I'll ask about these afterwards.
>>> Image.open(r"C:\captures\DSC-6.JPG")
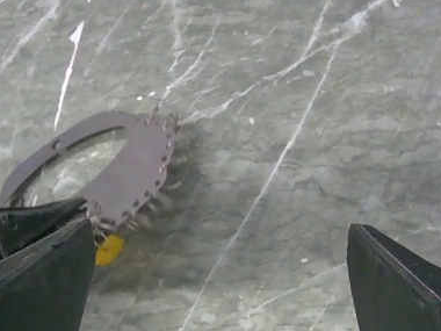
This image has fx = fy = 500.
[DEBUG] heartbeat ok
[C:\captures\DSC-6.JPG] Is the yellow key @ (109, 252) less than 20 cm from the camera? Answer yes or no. No
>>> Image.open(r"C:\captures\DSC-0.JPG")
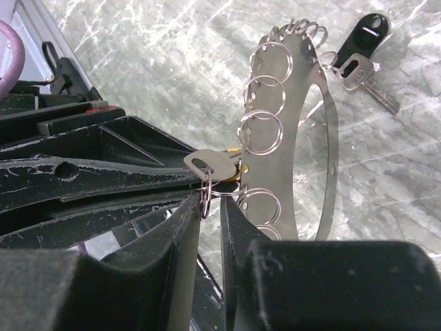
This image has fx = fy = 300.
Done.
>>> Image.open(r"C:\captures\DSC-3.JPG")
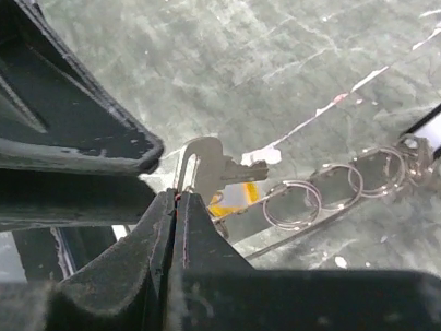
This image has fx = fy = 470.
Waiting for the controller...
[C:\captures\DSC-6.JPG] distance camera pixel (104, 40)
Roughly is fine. Roughly 43 cm
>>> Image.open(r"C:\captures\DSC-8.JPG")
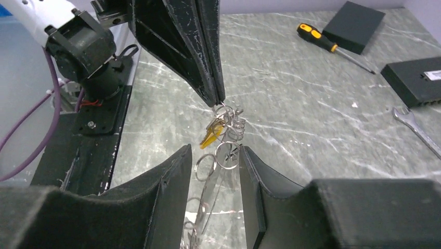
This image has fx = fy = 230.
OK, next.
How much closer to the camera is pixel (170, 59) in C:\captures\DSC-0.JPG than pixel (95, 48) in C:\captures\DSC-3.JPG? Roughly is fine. 7 cm
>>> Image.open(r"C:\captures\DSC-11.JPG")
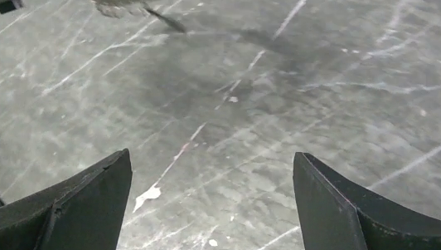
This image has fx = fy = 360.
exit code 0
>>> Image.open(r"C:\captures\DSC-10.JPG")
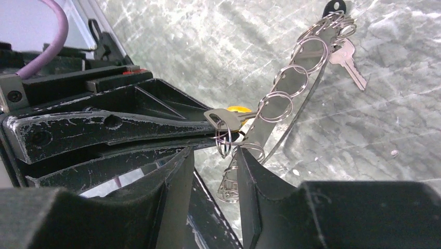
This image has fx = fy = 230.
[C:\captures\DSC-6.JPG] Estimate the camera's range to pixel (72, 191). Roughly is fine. Roughly 39 cm
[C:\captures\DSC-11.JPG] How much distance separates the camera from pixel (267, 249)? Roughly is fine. Roughly 33 cm
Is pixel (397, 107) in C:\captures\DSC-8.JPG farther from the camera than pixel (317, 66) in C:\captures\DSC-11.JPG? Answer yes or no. Yes
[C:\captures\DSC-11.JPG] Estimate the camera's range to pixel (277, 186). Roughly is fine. Roughly 34 cm
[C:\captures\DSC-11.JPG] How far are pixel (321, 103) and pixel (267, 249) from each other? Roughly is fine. Roughly 15 cm
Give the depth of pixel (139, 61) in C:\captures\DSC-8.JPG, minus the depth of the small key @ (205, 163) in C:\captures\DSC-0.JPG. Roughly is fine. 34 cm
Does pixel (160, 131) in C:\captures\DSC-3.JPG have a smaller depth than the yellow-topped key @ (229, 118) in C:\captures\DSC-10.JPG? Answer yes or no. No
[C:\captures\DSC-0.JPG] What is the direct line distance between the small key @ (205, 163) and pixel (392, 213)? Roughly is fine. Roughly 15 cm
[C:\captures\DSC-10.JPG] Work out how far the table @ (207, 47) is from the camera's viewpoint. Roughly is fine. Roughly 31 cm
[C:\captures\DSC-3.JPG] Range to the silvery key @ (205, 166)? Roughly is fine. Roughly 15 cm
